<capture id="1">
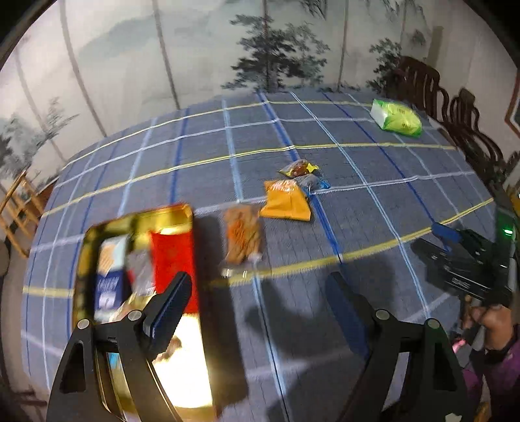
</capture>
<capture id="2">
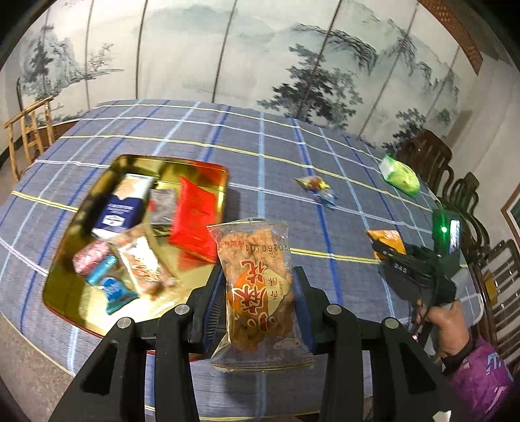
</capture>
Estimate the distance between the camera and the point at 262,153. 40.6cm
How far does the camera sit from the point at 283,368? 9.1cm
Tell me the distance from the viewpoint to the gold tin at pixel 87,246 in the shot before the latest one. 20.2cm
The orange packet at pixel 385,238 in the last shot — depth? 28.5cm
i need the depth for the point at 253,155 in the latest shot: 39.0cm
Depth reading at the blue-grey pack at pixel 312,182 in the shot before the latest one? 27.4cm
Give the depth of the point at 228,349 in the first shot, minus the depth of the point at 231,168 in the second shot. -16.9cm
